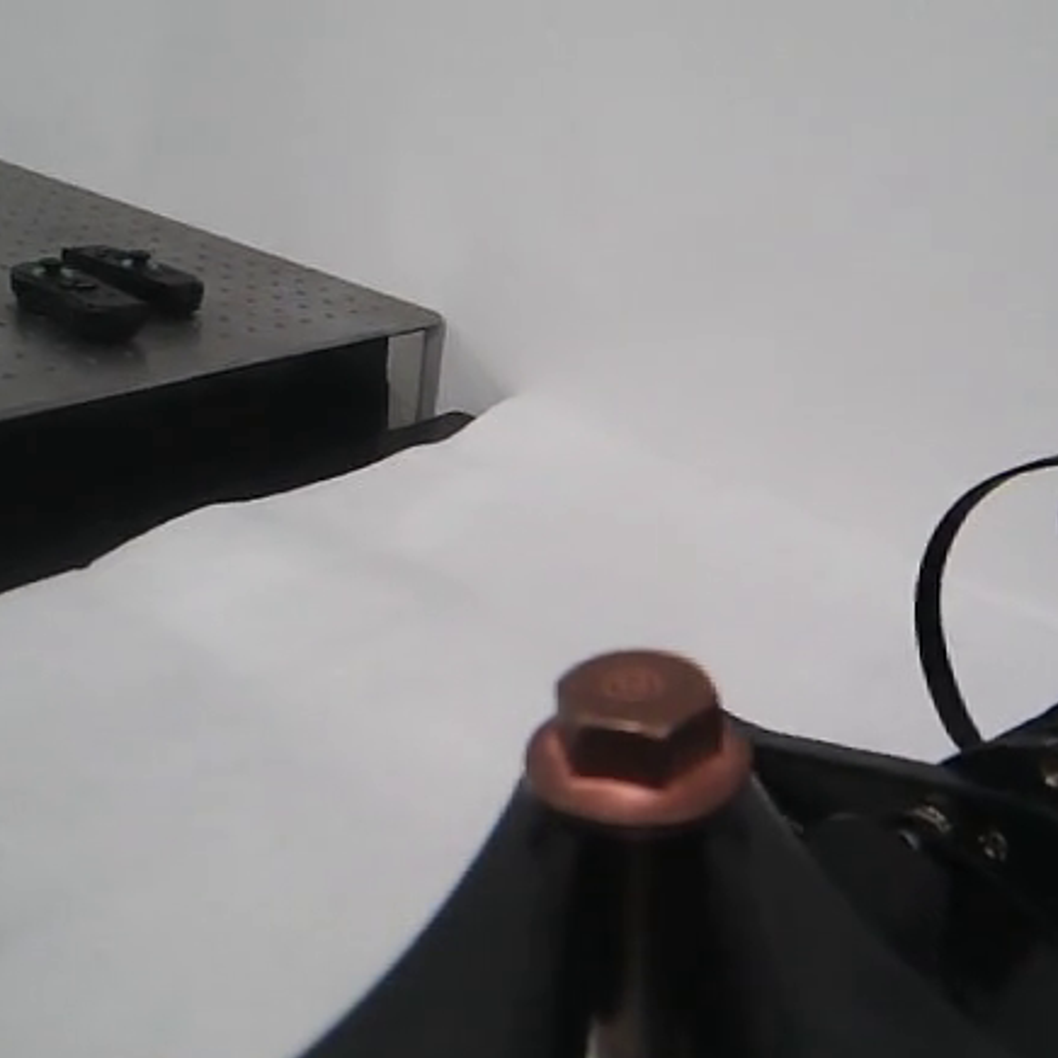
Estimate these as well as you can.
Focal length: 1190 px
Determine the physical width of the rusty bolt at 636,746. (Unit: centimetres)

1.8 centimetres

